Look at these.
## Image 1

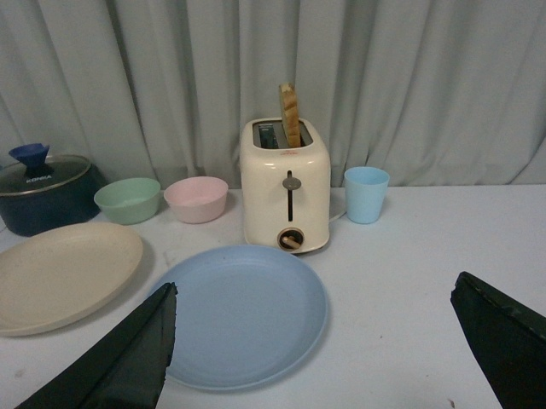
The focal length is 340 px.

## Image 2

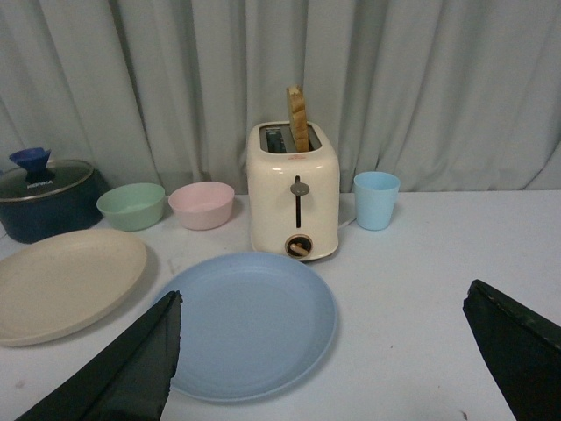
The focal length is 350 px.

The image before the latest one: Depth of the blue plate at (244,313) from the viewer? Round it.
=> Around 17 in
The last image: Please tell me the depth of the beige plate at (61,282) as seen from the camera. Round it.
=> Around 19 in
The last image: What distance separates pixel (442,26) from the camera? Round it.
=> Around 21 in
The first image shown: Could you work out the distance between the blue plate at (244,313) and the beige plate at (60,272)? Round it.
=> Around 11 in
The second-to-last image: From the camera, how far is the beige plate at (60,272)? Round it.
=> Around 20 in
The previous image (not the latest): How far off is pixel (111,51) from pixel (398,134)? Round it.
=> Around 21 in
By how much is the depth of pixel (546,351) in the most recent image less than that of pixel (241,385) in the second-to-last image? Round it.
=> 10 in
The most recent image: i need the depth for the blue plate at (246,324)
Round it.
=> Around 17 in
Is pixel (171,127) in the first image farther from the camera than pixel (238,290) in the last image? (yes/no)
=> Yes
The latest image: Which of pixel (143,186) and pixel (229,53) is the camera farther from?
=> Pixel (143,186)
